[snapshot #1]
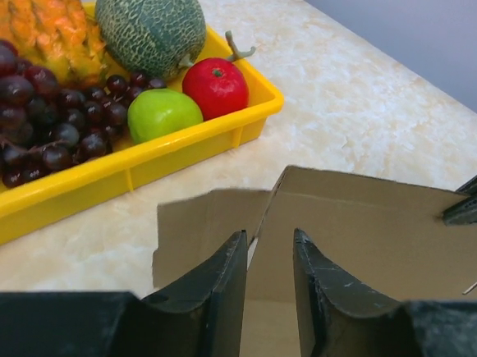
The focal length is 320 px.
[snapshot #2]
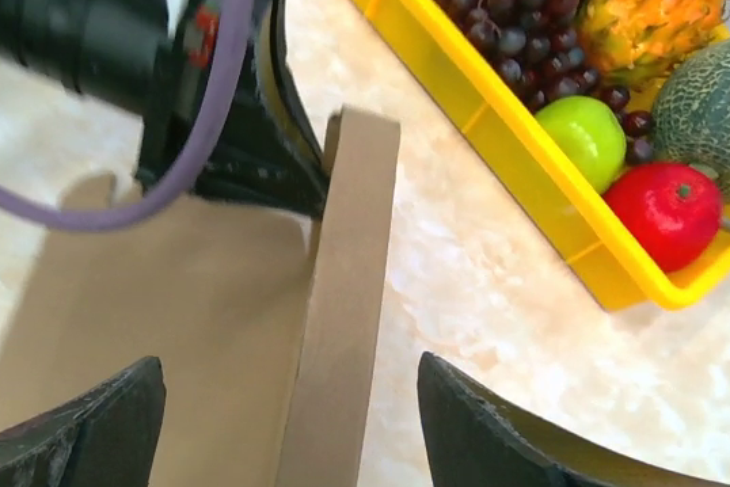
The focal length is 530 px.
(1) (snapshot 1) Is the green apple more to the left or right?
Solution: Left.
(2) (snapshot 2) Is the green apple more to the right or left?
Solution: Right.
